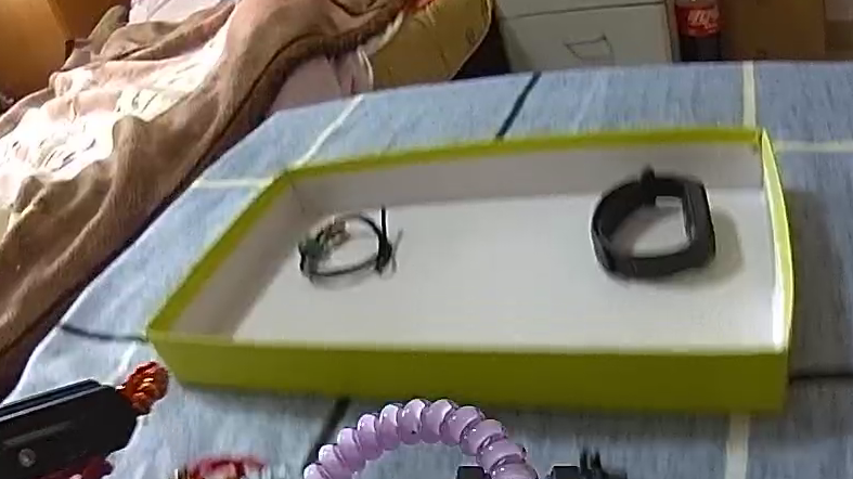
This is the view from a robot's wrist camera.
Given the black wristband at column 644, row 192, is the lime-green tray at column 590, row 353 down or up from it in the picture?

down

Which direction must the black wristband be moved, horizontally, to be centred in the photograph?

left

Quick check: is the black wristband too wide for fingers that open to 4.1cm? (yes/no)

Yes

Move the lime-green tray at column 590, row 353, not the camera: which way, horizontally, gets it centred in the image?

left

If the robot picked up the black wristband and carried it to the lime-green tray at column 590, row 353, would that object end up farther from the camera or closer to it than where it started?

closer

